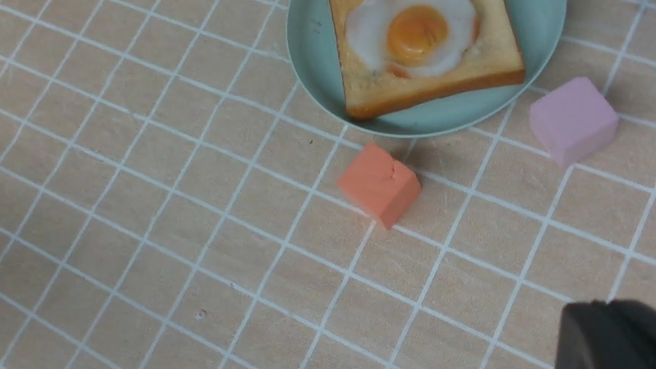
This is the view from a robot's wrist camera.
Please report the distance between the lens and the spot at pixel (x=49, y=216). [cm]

Approximately 50.2cm

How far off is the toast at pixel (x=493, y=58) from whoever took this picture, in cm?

Approximately 42.9cm

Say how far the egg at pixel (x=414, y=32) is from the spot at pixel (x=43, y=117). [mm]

Approximately 297mm

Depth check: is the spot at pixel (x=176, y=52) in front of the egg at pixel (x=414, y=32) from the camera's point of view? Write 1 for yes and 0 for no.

0

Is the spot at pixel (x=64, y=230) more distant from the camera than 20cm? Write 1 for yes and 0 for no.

1

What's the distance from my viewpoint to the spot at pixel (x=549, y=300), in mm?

Approximately 393mm

